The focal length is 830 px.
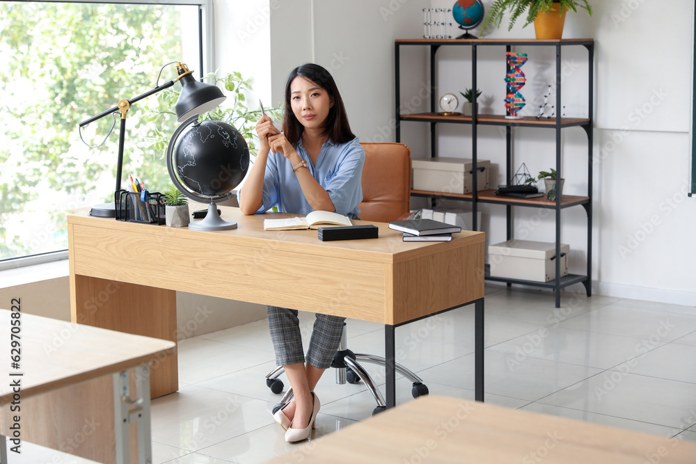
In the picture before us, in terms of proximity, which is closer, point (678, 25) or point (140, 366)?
point (140, 366)

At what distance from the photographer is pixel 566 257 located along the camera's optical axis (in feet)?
16.1

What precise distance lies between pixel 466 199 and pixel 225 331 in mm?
1687

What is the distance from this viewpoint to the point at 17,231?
3785mm

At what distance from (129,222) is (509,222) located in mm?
2943

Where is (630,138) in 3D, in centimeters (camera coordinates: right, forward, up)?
(162, 473, 54)

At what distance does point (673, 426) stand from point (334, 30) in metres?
2.84

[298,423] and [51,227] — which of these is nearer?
[298,423]

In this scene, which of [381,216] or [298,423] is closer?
[298,423]

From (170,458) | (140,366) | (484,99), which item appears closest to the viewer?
(140,366)

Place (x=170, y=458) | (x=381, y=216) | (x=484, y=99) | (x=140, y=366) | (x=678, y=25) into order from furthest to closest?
1. (x=484, y=99)
2. (x=678, y=25)
3. (x=381, y=216)
4. (x=170, y=458)
5. (x=140, y=366)

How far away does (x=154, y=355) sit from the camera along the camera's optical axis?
5.62ft

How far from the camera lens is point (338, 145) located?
3.13m

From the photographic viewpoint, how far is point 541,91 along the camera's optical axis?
5.03 m

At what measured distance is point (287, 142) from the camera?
2939 mm

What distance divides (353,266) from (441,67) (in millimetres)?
3293

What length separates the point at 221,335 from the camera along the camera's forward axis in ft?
14.0

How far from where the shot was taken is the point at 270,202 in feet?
10.4

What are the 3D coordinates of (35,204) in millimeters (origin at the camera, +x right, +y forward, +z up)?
(-1448, 3836, 126)

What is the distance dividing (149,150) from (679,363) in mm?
2765

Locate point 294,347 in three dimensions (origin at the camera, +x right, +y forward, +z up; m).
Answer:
(-0.19, 2.92, -0.41)

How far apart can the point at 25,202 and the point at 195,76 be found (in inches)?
46.5

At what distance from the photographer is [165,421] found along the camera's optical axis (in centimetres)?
309
